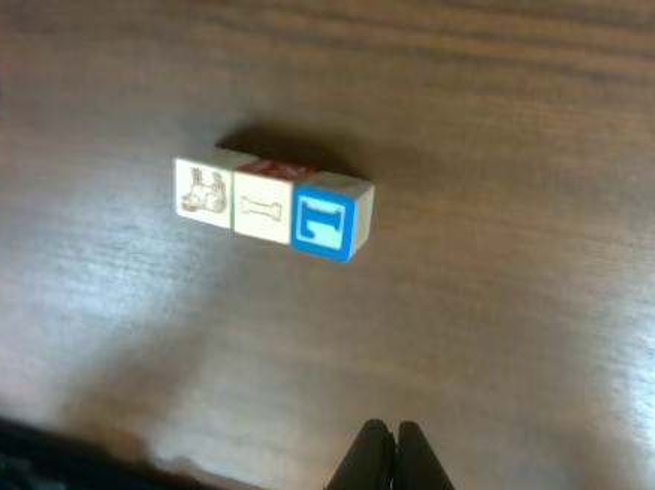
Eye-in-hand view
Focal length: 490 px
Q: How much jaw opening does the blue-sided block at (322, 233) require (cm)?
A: 3 centimeters.
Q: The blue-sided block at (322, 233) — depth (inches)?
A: 9 inches.
